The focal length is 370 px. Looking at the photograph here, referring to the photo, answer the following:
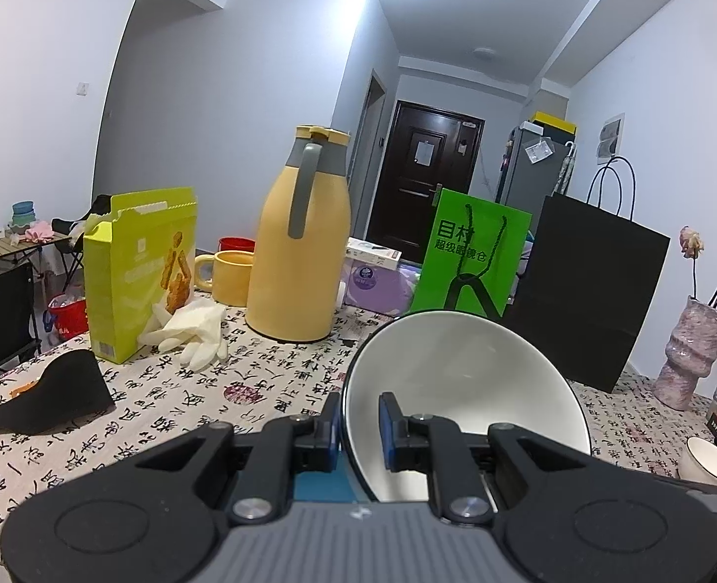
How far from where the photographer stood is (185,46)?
282.5 cm

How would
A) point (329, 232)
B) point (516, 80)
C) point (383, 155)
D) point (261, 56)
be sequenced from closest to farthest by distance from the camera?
1. point (329, 232)
2. point (261, 56)
3. point (516, 80)
4. point (383, 155)

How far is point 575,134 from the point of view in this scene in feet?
9.324

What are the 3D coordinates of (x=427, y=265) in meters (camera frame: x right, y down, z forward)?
(0.132, -0.050, 0.705)

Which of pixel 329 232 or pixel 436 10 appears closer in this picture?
pixel 329 232

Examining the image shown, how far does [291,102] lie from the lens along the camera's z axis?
9.183ft

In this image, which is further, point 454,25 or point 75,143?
point 454,25

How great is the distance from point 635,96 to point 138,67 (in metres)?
4.524

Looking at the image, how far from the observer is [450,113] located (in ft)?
15.243

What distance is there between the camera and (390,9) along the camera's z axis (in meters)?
2.980

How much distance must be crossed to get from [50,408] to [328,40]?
10.610 ft

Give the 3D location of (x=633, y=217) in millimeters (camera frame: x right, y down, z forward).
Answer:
(1521, -434, 1609)

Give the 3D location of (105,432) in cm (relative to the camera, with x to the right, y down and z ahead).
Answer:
(-25.1, 13.5, 28.3)

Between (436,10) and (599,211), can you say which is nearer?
(599,211)

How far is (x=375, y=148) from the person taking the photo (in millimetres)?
4621

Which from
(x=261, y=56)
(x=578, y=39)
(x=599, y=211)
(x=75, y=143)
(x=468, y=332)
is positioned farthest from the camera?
(x=261, y=56)

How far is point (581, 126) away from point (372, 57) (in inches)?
84.35

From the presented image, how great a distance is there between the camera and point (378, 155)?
479.5 centimetres

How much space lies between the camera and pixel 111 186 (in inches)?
131.32

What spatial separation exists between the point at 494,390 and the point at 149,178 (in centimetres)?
394.4

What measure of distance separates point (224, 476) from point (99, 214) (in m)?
2.710

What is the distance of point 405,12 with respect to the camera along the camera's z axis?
299.8 cm

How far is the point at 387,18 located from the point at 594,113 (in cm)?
237.2
